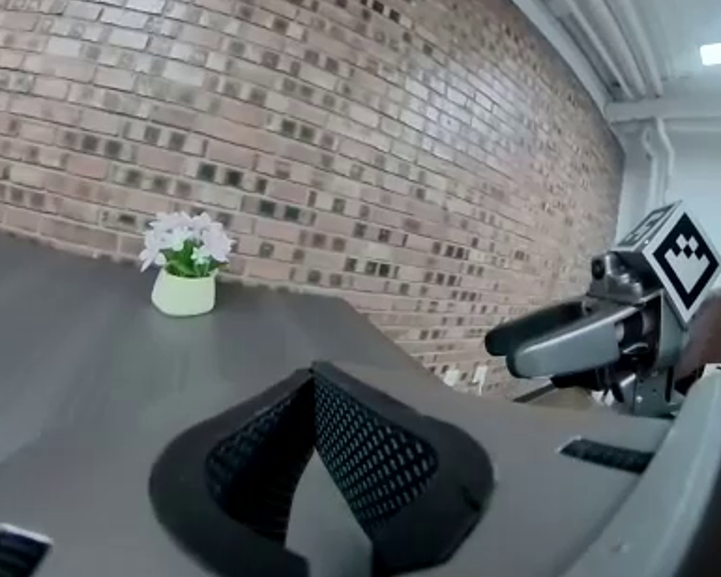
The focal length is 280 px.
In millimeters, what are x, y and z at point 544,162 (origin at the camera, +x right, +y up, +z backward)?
(1043, 639, -1353)

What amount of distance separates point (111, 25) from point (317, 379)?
3.114 ft

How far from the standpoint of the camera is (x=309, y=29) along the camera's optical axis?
0.603 meters

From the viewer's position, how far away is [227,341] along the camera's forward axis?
480 mm

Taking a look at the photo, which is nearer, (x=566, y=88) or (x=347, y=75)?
(x=347, y=75)

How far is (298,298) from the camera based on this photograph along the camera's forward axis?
2.701 feet

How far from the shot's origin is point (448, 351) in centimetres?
136.4

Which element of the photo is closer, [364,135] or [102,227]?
[102,227]

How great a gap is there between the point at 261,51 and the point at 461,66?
0.813m

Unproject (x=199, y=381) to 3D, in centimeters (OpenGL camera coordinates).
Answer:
(-21.5, -13.8, -35.7)

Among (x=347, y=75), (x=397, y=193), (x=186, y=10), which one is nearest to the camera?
(x=186, y=10)

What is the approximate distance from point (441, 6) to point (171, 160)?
1.173 meters

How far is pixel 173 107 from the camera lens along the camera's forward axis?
1.713ft

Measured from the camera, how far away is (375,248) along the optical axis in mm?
966

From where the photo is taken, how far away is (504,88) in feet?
3.466

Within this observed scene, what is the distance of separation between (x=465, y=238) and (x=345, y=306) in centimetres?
62.8

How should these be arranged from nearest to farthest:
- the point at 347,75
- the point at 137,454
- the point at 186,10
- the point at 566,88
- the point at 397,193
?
the point at 137,454 < the point at 186,10 < the point at 347,75 < the point at 397,193 < the point at 566,88

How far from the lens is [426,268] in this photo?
1113 millimetres

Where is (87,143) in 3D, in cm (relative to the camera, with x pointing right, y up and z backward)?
(-68.3, 32.9, -44.5)

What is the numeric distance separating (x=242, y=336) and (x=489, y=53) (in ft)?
4.799

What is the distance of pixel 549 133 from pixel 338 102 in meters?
1.337

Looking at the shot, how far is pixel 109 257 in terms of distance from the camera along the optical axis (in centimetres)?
57.3

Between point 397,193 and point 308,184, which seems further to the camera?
point 397,193
